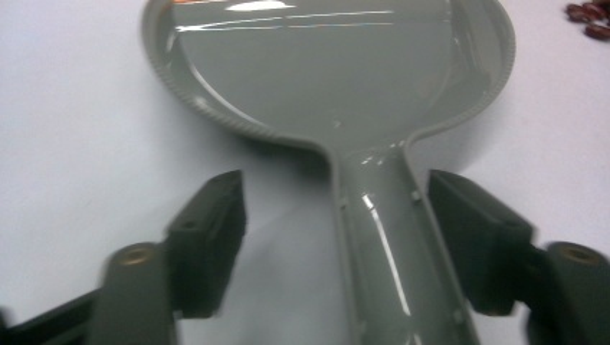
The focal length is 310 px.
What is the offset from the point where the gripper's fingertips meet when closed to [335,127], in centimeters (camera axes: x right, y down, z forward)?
(0.4, -2.7, 2.2)

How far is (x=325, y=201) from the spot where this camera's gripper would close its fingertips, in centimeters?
1.9

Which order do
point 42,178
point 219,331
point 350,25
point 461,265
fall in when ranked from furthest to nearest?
point 350,25, point 42,178, point 219,331, point 461,265

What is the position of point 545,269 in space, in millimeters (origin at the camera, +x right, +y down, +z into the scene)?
(46, 18, 59)

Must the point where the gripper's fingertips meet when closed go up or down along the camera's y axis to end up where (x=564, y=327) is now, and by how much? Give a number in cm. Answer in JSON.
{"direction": "down", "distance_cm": 1.7}

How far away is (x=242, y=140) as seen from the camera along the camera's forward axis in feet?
0.458

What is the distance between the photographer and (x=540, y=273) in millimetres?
61

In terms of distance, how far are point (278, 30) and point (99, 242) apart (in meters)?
0.139

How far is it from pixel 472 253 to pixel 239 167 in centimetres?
9.8

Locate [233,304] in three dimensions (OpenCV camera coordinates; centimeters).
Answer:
(-2.5, 4.7, 11.1)

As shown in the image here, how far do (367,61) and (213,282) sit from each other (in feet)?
0.464

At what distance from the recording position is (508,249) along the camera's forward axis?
0.067 meters

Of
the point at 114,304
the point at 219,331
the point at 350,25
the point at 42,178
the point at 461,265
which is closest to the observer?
the point at 114,304

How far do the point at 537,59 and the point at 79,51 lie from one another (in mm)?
264

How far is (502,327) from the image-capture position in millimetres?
99

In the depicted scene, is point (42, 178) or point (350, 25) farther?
point (350, 25)

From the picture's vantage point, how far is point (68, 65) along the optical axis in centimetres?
17.2

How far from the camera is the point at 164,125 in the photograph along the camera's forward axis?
0.494 ft

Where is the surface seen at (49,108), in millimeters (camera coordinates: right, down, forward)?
(-128, -32, 156)

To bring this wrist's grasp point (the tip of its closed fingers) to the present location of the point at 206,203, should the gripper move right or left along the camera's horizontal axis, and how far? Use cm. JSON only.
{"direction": "left", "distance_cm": 3.5}

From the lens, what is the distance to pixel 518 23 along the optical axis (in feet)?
0.644

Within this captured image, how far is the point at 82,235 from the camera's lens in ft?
0.401

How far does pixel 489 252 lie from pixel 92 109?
7.00 inches

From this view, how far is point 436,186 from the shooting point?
8.8 centimetres

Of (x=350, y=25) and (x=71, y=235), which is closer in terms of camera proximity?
(x=71, y=235)

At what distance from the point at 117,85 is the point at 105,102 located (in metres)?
0.013

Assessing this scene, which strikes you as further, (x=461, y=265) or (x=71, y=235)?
(x=71, y=235)
